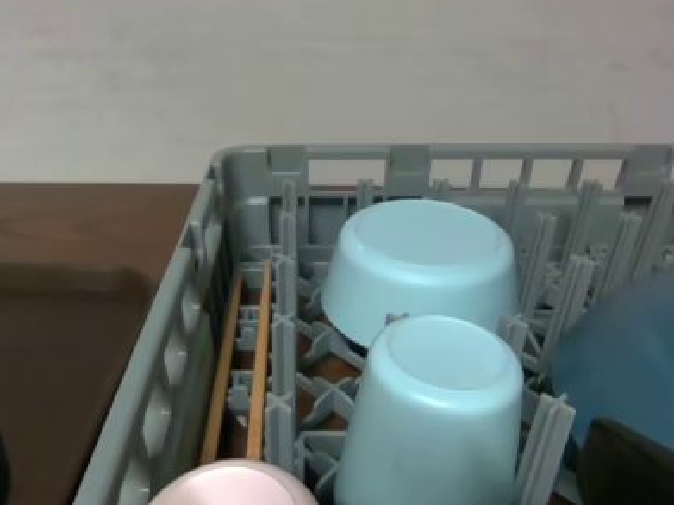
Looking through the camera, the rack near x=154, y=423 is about 0.219 metres away.
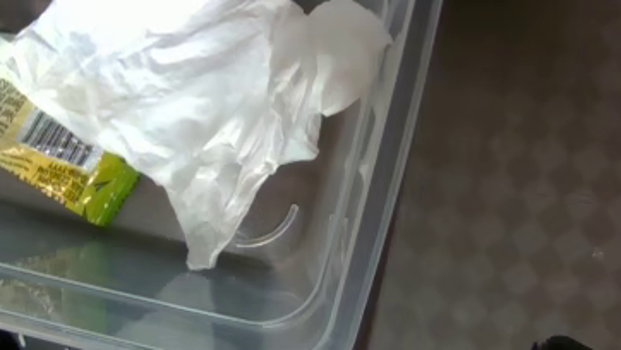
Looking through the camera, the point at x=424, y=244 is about 0.235 metres away.
